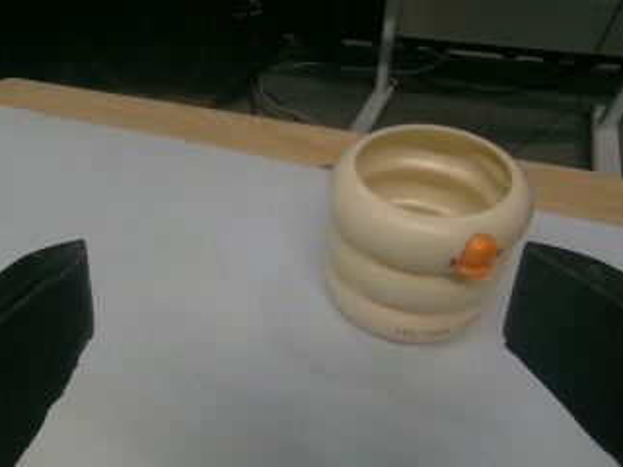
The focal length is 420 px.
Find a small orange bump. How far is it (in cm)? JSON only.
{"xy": [479, 250], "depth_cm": 18.9}
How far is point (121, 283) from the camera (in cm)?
30.9
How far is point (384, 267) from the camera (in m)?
0.21
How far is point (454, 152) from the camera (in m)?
0.25
